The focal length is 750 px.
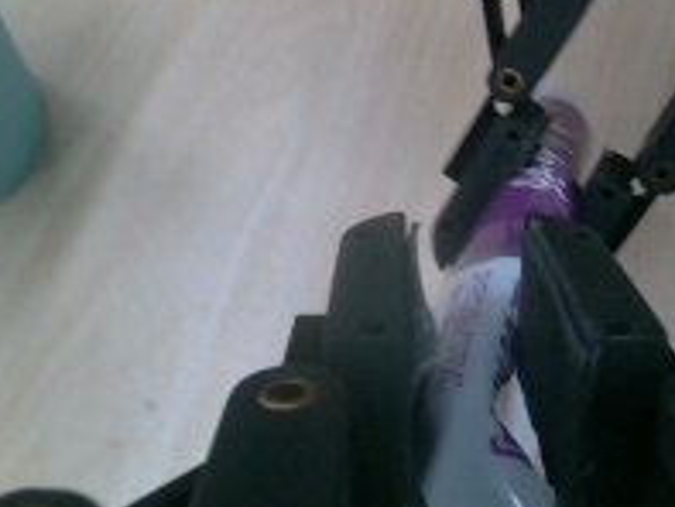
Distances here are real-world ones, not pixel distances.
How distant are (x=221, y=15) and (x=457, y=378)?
224mm

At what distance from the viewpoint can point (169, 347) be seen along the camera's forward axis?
0.796 feet

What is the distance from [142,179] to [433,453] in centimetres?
19.6

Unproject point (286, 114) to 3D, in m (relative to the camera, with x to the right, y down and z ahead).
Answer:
(-0.018, -0.050, 0.269)

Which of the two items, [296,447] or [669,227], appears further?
[669,227]

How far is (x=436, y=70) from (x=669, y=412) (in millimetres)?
223

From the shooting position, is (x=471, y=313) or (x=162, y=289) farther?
(x=162, y=289)

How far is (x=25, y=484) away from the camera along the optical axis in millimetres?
231

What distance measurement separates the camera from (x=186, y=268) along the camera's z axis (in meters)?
0.251

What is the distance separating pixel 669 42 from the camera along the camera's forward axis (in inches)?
11.07

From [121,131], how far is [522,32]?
0.542 ft

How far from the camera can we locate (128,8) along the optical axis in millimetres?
284

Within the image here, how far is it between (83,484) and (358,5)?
7.59 inches

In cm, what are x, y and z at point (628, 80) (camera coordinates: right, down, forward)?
(11.2, -6.6, 27.6)

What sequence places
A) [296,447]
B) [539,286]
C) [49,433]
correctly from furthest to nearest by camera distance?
[49,433]
[539,286]
[296,447]

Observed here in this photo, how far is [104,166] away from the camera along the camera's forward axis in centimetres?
26.3

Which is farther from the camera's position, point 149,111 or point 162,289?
point 149,111

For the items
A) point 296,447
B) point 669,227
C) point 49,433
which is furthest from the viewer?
point 669,227

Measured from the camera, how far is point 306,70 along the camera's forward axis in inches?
10.84

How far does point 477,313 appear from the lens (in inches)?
4.28

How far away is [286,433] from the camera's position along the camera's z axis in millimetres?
67

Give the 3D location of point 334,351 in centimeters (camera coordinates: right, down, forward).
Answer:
(0.0, 1.0, 7.9)

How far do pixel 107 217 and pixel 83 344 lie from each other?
0.043 m
